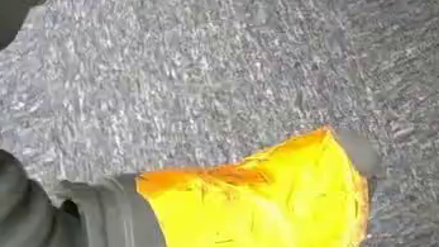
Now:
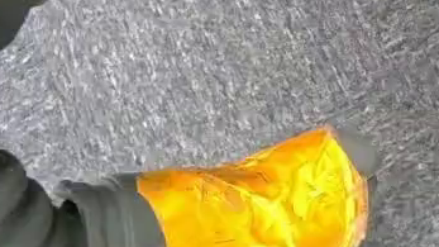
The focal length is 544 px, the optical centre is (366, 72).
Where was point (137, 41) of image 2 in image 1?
[146, 102]
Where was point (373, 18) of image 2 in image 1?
[385, 106]
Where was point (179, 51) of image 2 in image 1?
[187, 117]
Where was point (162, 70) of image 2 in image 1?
[168, 134]
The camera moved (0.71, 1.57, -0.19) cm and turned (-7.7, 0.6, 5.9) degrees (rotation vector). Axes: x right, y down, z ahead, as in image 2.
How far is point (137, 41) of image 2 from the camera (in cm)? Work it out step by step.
Same point in image 1: (146, 102)
Lens distortion: small
Corrected for the turn = (146, 102) rotated by (7.7, -0.6, -5.9) degrees = (140, 52)
Parallax in y = 52 − 41 = 11 px
Pixels from centre = 52 − 72 = -20 px
Depth = (focal length × move down − pixels from centre × move ahead) ÷ parallax = (544 × 1.57 − (-20) × (-0.19)) ÷ 11 = (854.08 − 3.8) ÷ 11 = 850.28 ÷ 11 = 77.3 cm
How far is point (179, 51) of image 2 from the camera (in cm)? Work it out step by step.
Same point in image 1: (187, 117)
Lens distortion: small
Corrected for the turn = (187, 117) rotated by (7.7, -0.6, -5.9) degrees = (183, 62)
Parallax in y = 62 − 51 = 11 px
Pixels from centre = 62 − 72 = -10 px
Depth = (focal length × move down − pixels from centre × move ahead) ÷ parallax = (544 × 1.57 − (-10) × (-0.19)) ÷ 11 = (854.08 − 1.9) ÷ 11 = 852.18 ÷ 11 = 77.5 cm
